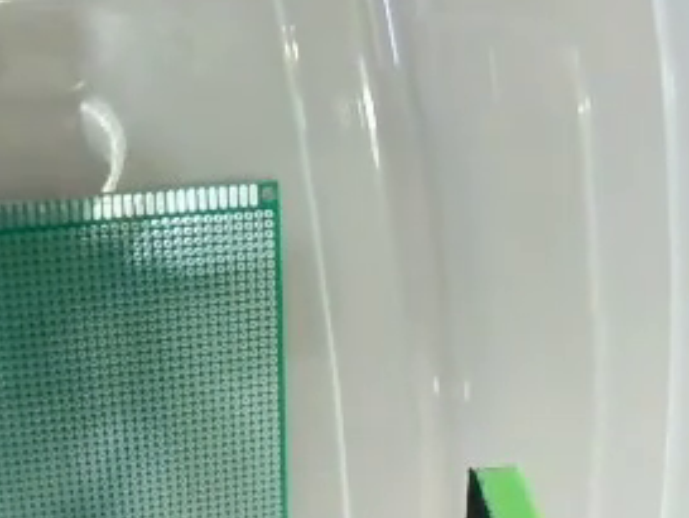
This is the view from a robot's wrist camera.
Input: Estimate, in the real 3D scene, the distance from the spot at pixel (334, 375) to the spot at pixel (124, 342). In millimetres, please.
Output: 58 millimetres
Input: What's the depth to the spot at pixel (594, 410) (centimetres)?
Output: 20.1 centimetres
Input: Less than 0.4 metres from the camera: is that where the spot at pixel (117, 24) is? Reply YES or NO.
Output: YES
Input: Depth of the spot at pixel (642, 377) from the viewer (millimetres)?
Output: 183 millimetres
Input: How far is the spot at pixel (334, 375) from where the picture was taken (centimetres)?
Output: 24.6 centimetres
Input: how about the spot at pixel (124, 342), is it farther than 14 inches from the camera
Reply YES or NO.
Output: NO
